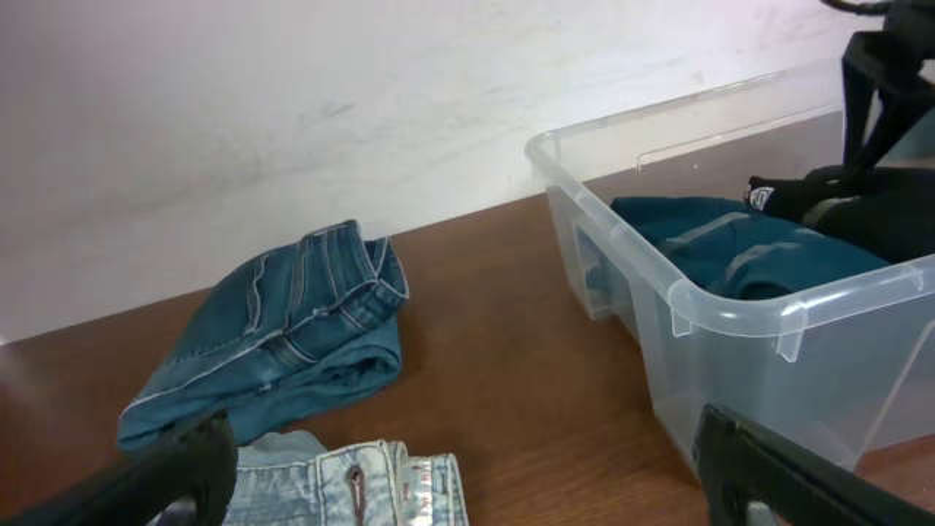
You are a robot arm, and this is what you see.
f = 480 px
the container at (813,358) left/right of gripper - Right
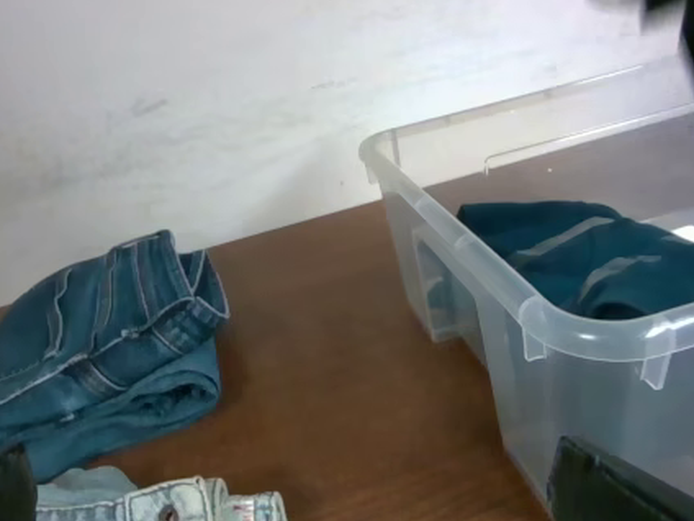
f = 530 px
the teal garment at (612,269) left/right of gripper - Right
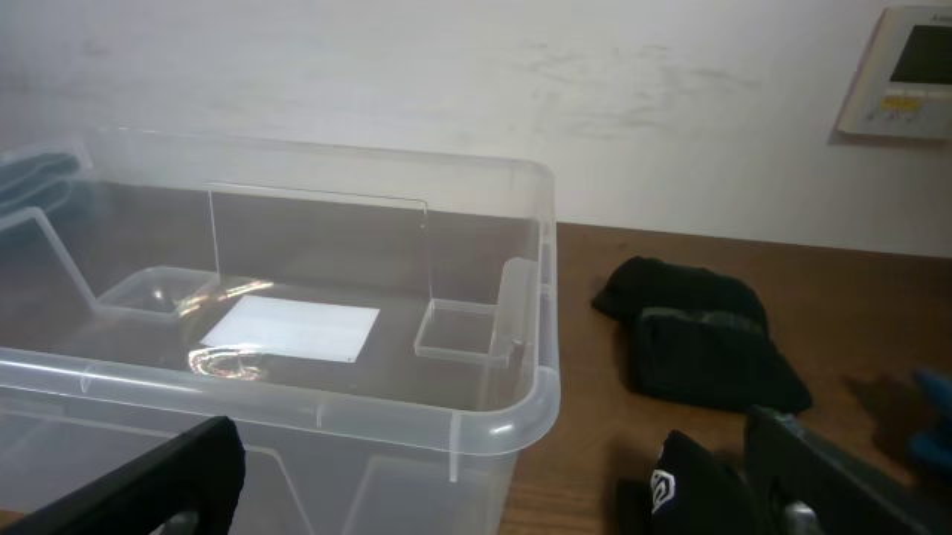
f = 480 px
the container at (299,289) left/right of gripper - Left
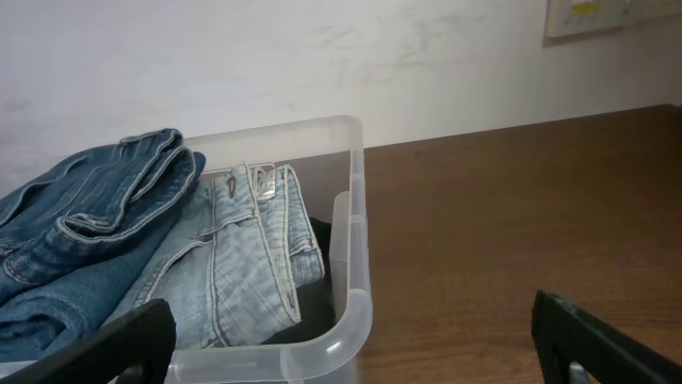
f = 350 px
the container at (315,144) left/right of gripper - Left
